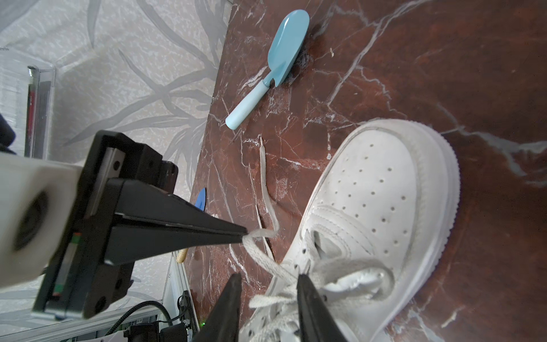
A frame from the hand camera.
**Which of the shoe at (371, 239) or the blue scoop at (285, 46) would a right-to-left scan of the image pass over second?**
the blue scoop

**A speaker who always confuses left and right asks for 'the right one' of the blue scoop at (285, 46) and the shoe at (371, 239) in this picture. Which do they actually want, the shoe at (371, 239) or the blue scoop at (285, 46)?**
the blue scoop

**Which wording, closer to or farther from, turns 'the blue scoop at (285, 46) is ___ the lens than the shoe at (371, 239)' into an incorrect statement?**
closer to

**To bring the camera into contact with one of the blue scoop at (285, 46) or the shoe at (371, 239), which needs more travel?**
the blue scoop

